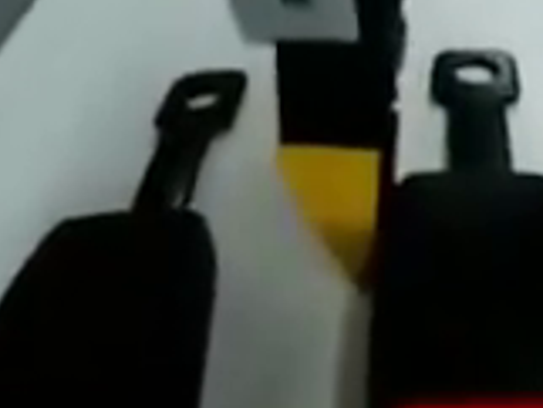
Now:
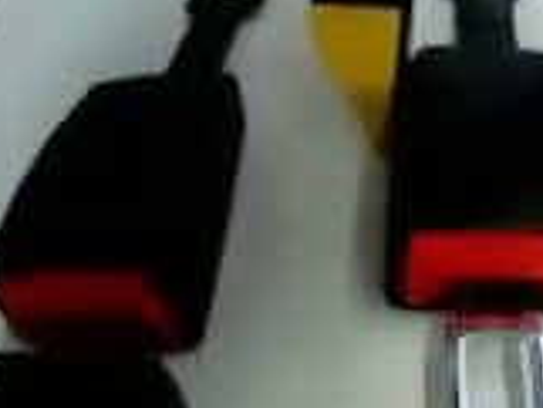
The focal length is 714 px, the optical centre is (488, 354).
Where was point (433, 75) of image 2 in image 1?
[420, 210]
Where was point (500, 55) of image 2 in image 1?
[494, 182]
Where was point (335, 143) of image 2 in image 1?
[313, 285]
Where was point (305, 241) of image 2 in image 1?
[287, 396]
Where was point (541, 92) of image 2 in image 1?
[538, 228]
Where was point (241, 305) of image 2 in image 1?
out of view
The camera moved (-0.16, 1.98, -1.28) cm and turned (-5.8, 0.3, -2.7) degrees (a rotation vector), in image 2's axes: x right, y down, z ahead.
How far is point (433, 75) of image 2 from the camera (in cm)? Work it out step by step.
Match in image 1: (420, 210)
Lens distortion: too large to triangulate
Depth by eye ≈ 16.8 cm
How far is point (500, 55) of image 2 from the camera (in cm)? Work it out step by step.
Match in image 1: (494, 182)
Lens distortion: too large to triangulate
Depth by eye ≈ 17.4 cm
